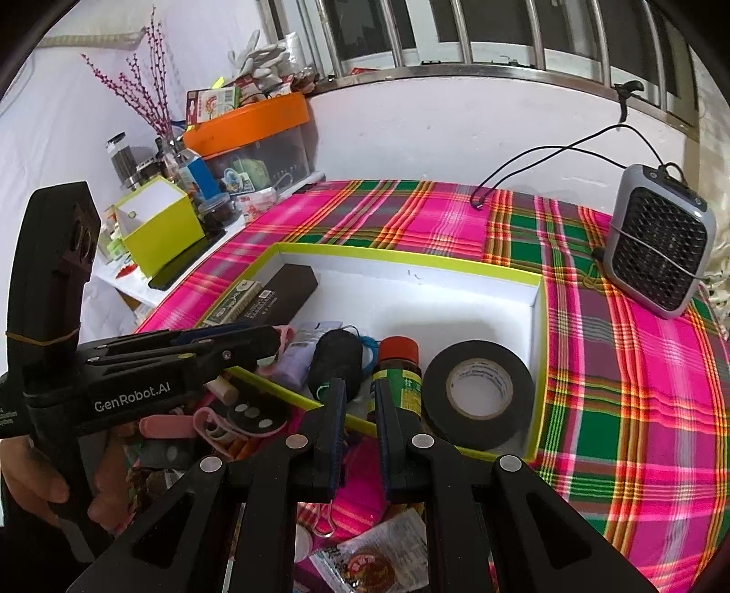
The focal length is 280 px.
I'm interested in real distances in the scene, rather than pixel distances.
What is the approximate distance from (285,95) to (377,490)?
24.80 inches

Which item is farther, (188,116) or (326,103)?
(326,103)

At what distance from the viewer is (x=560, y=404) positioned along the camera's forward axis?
153 mm

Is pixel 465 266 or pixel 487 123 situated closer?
pixel 465 266

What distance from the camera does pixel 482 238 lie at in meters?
0.302

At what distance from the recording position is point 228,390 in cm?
19.8

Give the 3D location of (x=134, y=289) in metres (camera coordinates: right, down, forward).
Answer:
(-0.450, -0.046, 0.418)

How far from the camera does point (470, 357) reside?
17.3 cm

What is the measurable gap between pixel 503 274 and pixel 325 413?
188mm

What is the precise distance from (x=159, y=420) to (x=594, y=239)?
1.631 ft

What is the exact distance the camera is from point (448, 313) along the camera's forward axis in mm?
227

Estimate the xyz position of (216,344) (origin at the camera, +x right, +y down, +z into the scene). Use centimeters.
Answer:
(-7.3, 1.6, 12.7)

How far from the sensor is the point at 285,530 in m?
0.044

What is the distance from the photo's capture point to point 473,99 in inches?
15.26

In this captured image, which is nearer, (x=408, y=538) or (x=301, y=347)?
(x=408, y=538)

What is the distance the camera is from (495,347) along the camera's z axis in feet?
0.569

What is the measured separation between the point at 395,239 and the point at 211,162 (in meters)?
0.498
